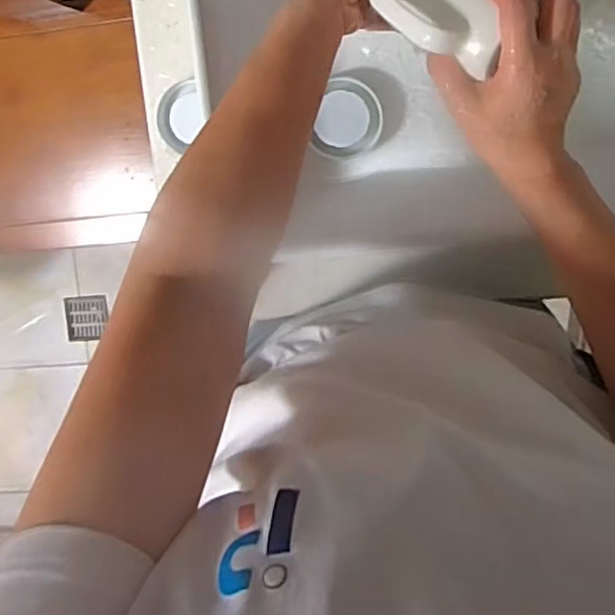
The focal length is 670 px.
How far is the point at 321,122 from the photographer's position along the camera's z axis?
57.3 cm

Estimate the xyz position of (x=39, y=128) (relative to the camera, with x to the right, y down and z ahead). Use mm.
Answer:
(-415, -283, 999)

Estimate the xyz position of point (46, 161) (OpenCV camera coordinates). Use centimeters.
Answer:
(-40.5, -23.4, 101.9)

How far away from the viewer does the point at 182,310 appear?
0.371m

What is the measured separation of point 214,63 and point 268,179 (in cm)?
23.0

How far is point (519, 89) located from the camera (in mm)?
395

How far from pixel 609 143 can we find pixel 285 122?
0.321m

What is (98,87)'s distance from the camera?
0.985m

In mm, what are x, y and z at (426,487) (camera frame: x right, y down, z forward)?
(46, 65, 282)

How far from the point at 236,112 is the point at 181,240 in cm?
8.7

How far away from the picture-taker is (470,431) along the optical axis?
319 millimetres

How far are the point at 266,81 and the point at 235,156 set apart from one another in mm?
56

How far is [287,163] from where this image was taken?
41.3 centimetres

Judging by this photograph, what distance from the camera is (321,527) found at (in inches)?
10.49

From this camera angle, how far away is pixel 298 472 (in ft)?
0.982

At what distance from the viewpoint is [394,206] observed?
0.612 meters
